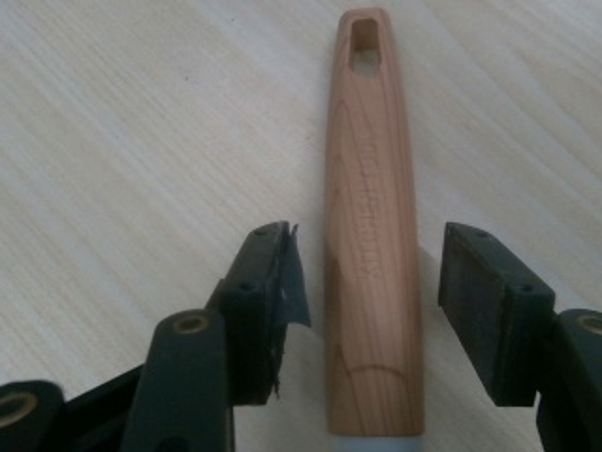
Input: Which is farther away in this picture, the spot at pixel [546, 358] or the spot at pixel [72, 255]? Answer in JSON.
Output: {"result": "spot at pixel [72, 255]"}
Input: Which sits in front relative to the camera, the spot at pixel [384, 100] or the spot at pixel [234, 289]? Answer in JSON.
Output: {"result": "spot at pixel [234, 289]"}
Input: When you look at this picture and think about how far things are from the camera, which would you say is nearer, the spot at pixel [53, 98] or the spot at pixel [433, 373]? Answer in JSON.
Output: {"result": "spot at pixel [433, 373]"}
